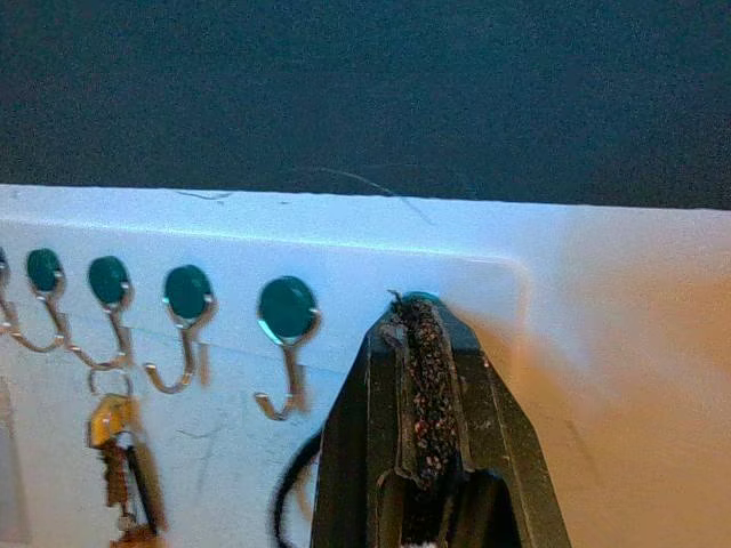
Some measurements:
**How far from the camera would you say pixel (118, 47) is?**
15.4 centimeters.

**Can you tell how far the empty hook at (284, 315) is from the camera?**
12.9 centimeters.

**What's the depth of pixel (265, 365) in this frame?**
13.6 centimeters.

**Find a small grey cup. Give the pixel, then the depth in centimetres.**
Can't see any small grey cup.

